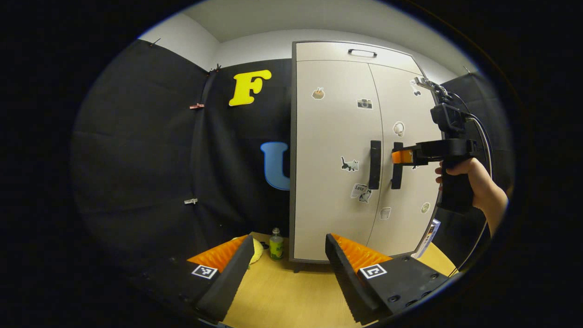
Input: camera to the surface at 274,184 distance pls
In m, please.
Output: Somewhere near 0.935 m.
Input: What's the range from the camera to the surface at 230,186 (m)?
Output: The camera is 0.947 m from the surface at 230,186.
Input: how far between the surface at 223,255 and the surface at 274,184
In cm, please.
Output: Somewhere around 84.7 cm.
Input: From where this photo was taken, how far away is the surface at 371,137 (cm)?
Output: 39.0 cm, roughly.
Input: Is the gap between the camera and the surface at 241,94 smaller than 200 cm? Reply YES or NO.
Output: YES
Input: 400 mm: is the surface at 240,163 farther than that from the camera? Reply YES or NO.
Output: YES
